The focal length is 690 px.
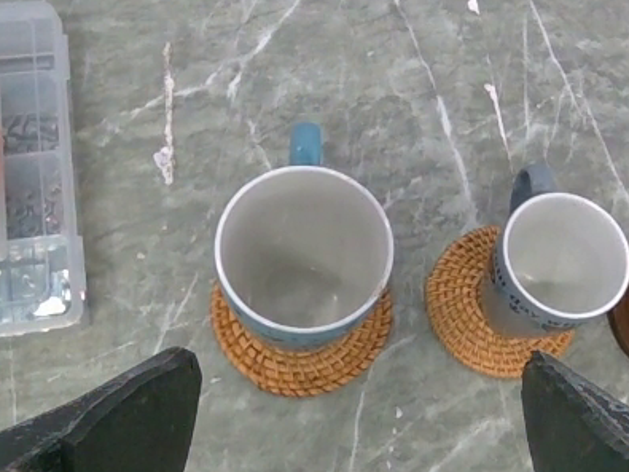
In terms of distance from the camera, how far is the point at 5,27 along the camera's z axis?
0.436 m

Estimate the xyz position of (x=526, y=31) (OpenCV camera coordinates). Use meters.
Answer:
(0.158, -0.152, 0.506)

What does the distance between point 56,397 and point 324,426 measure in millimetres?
151

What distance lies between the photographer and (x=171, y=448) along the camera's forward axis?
132 mm

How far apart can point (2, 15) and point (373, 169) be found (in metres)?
0.242

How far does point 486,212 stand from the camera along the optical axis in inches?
17.73

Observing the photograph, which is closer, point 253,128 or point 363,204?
point 363,204

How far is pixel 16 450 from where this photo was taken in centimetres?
9.1

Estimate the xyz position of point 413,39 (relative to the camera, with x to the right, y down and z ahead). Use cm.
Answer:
(7.2, -14.0, 49.8)

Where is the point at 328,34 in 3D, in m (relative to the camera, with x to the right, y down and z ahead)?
(0.012, -0.141, 0.495)

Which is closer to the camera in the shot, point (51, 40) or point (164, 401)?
point (164, 401)

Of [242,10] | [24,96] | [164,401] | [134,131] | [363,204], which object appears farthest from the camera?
[242,10]

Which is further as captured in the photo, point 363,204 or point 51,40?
point 51,40

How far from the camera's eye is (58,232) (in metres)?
0.391

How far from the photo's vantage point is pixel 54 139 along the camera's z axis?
16.22 inches

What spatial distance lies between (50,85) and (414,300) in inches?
9.90

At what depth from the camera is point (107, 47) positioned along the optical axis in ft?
1.579

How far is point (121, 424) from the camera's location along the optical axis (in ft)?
0.353

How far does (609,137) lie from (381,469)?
28.2 cm

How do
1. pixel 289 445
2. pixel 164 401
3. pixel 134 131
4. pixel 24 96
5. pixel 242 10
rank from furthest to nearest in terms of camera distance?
pixel 242 10, pixel 134 131, pixel 24 96, pixel 289 445, pixel 164 401

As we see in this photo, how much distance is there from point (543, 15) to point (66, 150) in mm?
350

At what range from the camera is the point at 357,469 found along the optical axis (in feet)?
1.267

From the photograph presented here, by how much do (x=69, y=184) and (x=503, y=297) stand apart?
0.250 metres
